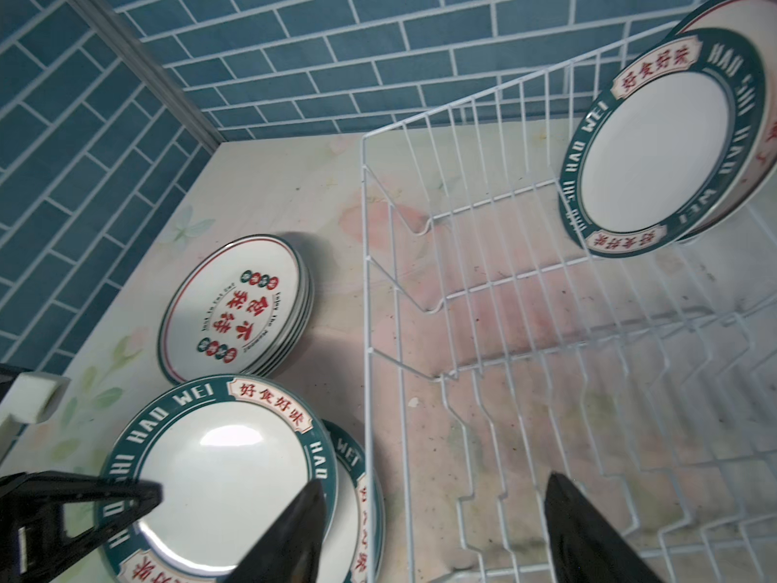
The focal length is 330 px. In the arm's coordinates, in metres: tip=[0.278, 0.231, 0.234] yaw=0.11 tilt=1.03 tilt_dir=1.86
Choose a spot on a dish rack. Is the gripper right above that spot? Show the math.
Dish rack: at (684, 375)
Spot straight below the gripper: (501, 506)
Gap right in the image: about 0.167 m
Gap up in the image: about 0.091 m
Image right, in the arm's axes = (cos(yaw), sin(yaw)) = (cos(0.11), sin(0.11)) = (0.994, 0.110)
Image up, in the arm's axes = (-sin(yaw), cos(yaw)) = (-0.110, 0.994)
Move = gap right * image right + gap up * image up = 0.167 * (0.994, 0.110) + 0.091 * (-0.110, 0.994) = (0.156, 0.109) m
Goal = tip + move = (0.278, 0.231) + (0.156, 0.109) = (0.434, 0.340) m
Length of the move = sqrt(0.156^2 + 0.109^2) = 0.190 m
Lined up (within 0.02 m)? 0.190 >= 0.02, so no
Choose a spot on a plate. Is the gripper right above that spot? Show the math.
Plate: at (664, 138)
Spot straight below the gripper: (501, 506)
Gap right in the image: about 0.186 m
Gap up in the image: about 0.270 m
Image right, in the arm's axes = (cos(yaw), sin(yaw)) = (cos(0.11), sin(0.11)) = (0.994, 0.110)
Image up, in the arm's axes = (-sin(yaw), cos(yaw)) = (-0.110, 0.994)
Move = gap right * image right + gap up * image up = 0.186 * (0.994, 0.110) + 0.270 * (-0.110, 0.994) = (0.155, 0.289) m
Goal = tip + move = (0.278, 0.231) + (0.155, 0.289) = (0.433, 0.520) m
Length of the move = sqrt(0.155^2 + 0.289^2) = 0.328 m
Lined up (within 0.02 m)? 0.328 >= 0.02, so no
